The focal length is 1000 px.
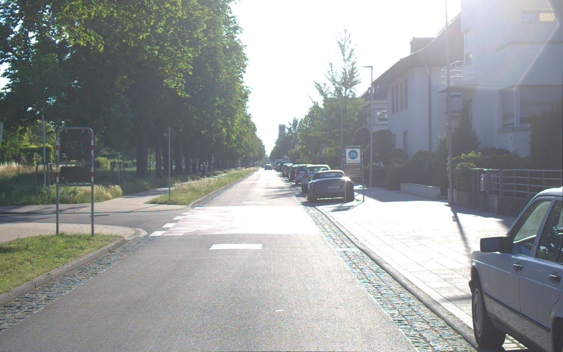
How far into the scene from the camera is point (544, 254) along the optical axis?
6776 millimetres

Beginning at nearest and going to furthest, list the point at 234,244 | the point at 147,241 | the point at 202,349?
the point at 202,349 → the point at 234,244 → the point at 147,241

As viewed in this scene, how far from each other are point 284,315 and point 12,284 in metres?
4.03

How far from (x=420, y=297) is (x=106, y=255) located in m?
7.62

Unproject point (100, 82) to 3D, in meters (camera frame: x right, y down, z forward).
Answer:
(-8.86, -4.40, 49.57)

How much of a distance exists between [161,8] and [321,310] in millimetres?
10164

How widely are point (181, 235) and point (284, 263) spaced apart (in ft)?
22.3

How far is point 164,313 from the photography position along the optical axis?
411 inches

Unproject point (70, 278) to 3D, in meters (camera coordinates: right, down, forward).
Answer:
(-2.93, 1.47, 14.07)

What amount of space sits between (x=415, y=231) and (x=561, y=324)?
52.0 ft

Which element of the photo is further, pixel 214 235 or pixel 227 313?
pixel 214 235

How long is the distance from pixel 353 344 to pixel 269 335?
0.81 metres

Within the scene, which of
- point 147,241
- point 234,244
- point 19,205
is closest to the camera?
point 234,244

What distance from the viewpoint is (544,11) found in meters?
40.5

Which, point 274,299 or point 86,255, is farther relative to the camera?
point 86,255

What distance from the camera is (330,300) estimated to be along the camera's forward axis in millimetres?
11726

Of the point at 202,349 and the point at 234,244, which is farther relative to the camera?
the point at 234,244

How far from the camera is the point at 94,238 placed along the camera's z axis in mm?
20121

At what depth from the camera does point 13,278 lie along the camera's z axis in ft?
43.0

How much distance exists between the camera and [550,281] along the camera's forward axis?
249 inches

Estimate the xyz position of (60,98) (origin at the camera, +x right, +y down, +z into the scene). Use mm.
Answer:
(-10198, -3443, 46815)

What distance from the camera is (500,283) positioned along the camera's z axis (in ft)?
25.2

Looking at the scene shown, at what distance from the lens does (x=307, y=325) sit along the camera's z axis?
9.61 m
